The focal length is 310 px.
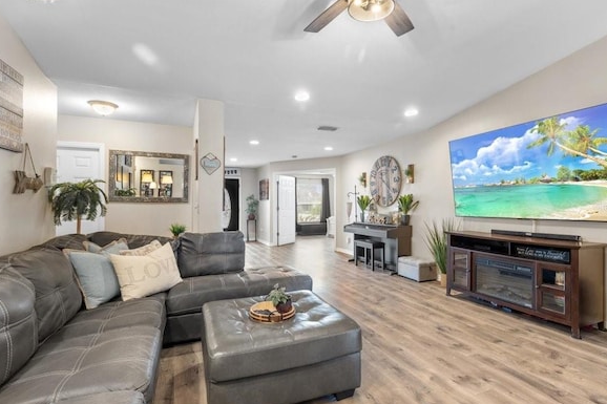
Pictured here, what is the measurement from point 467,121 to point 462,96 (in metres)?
0.55

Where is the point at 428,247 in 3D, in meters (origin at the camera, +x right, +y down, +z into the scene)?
(2.02, 0.73, 4.90)

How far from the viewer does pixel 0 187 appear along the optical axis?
2.14 meters

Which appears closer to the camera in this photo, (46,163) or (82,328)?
(82,328)

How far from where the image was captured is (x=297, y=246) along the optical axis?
858cm

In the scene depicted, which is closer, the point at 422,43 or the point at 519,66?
the point at 422,43

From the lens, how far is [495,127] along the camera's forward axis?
3833mm

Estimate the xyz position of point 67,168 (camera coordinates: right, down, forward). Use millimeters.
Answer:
(-3208, -455, 4313)

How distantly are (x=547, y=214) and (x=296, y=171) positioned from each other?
5.76m

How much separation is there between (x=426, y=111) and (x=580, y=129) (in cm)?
173

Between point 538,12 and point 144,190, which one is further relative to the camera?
point 144,190

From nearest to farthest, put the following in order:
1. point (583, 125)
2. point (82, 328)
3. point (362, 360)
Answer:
point (82, 328), point (362, 360), point (583, 125)

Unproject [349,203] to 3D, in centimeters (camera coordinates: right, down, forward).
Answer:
(105, 3, 707)

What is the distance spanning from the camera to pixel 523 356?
7.73 feet

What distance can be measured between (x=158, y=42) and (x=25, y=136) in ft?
4.23

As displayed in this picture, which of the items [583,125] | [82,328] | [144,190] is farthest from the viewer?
[144,190]

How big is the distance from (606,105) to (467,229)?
2000mm

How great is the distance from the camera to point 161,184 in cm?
468

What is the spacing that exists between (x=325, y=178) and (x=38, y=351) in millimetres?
10203

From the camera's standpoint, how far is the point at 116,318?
1978 mm

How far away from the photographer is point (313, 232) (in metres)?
11.1

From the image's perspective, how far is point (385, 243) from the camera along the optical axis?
560 cm

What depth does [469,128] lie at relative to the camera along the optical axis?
13.7 feet
